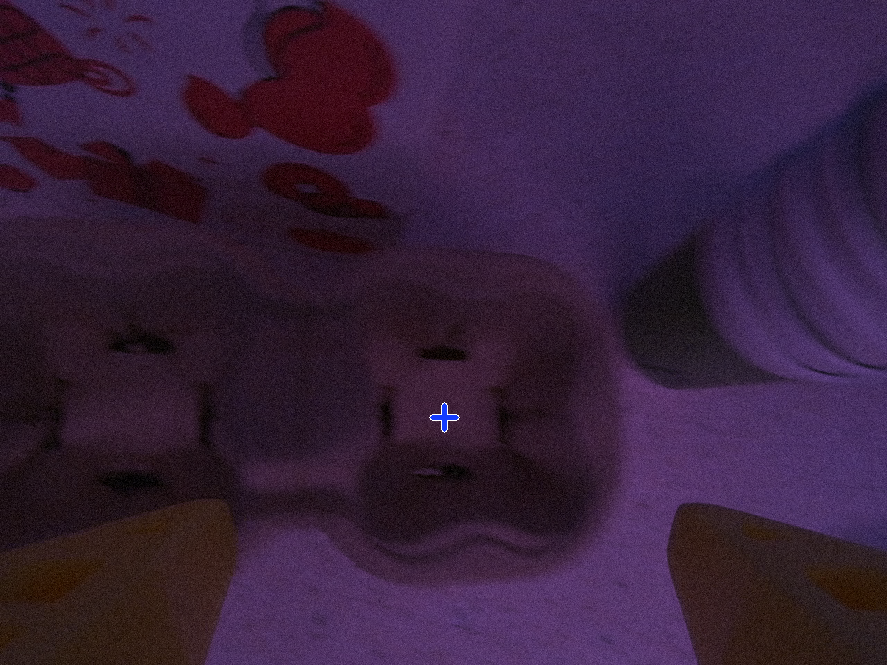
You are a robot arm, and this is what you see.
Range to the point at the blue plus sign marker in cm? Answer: 20.8 centimetres
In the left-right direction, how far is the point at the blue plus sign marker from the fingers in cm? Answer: 0.3 centimetres left
